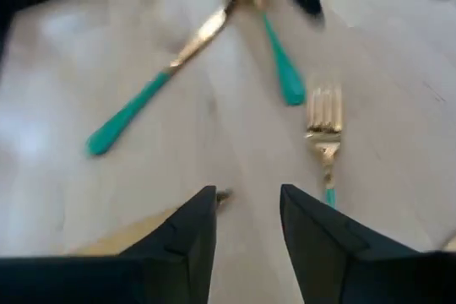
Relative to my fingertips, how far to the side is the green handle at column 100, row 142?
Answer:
Left by 0.118 metres.
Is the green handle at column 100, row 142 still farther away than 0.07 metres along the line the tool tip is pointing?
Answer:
Yep.
